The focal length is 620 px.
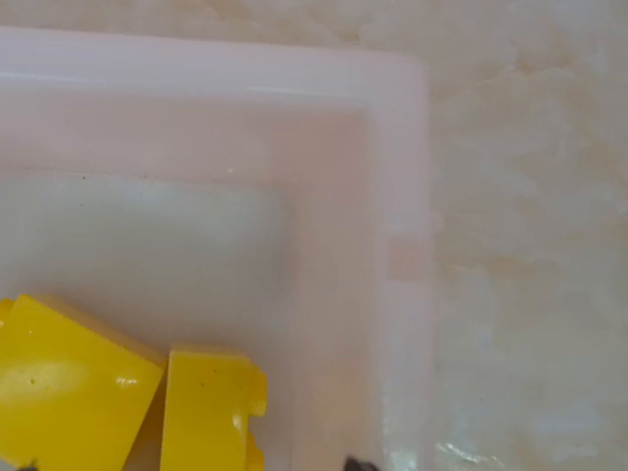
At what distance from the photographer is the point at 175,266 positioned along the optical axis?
17.7cm

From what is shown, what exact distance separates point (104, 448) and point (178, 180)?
73 mm

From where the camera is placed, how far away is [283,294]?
0.603 feet

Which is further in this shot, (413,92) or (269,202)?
(269,202)

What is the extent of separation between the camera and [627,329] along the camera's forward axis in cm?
20.5

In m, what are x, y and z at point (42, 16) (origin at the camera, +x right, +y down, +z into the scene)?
(-0.088, -0.066, 0.181)

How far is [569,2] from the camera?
215 mm

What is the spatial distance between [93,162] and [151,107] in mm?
54

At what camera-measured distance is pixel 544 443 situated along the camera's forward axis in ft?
0.641

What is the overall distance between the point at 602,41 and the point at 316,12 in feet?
0.300

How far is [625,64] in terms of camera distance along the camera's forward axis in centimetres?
21.6

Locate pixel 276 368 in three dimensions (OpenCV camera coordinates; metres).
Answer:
(-0.012, 0.034, 0.181)

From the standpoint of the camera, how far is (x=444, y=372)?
7.55 inches

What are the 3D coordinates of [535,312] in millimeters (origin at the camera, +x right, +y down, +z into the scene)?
(61, 19, 200)

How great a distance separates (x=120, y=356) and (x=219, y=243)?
0.051 m

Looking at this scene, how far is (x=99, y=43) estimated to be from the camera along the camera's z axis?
106mm

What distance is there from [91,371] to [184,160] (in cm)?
5.4

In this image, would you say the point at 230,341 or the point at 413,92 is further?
the point at 230,341

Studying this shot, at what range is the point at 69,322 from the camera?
136mm

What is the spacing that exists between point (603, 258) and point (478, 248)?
0.037 m
